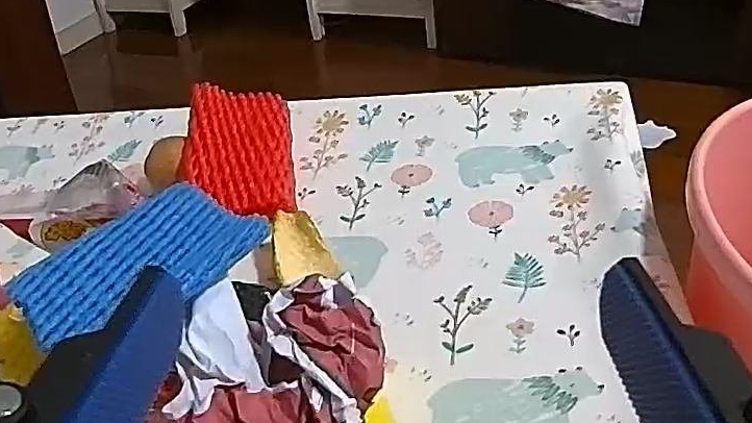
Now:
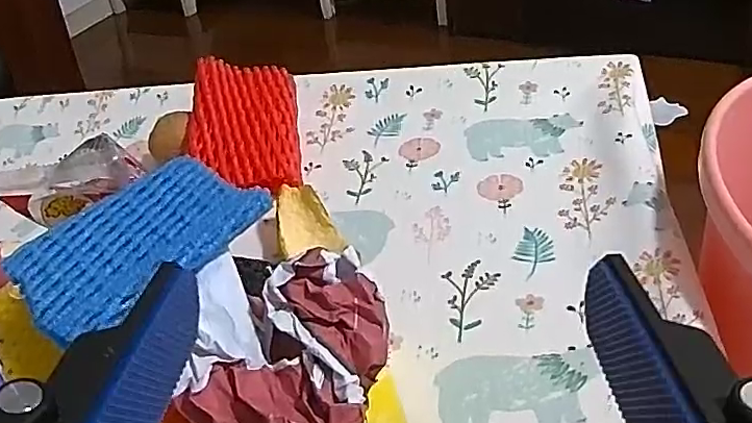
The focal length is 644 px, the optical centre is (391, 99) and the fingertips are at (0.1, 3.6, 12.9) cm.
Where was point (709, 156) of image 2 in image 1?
[696, 183]
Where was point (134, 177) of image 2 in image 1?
[134, 203]
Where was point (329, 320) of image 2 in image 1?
[327, 344]
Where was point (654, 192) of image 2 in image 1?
[642, 217]
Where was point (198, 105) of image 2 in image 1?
[193, 130]
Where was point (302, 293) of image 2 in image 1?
[301, 318]
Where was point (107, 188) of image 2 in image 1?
[107, 213]
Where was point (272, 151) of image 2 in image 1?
[267, 176]
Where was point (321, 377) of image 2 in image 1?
[319, 400]
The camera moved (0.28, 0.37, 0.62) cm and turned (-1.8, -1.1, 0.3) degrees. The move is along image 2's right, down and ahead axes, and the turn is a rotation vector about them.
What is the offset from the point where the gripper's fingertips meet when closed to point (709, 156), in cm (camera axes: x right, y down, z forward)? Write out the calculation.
In image 1: (696, 183)
Lens distortion: too large to triangulate
Depth by eye: about 25.8 cm
Right of the camera: about 14.0 cm
Down from the camera: about 2.5 cm
From the fingertips = (right, down, depth) - fingertips = (14.0, 2.5, 25.8) - (0.1, 3.6, 12.9) = (13.9, -1.1, 12.9) cm
Between the fingers? no
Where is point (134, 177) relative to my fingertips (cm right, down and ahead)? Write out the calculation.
In image 1: (134, 203)
Lens distortion: too large to triangulate
Depth by eye: about 23.4 cm
Right of the camera: about -10.0 cm
Down from the camera: about 3.0 cm
From the fingertips = (right, down, depth) - fingertips = (-10.0, 3.0, 23.4) - (0.1, 3.6, 12.9) = (-10.1, -0.6, 10.5) cm
Between the fingers? no
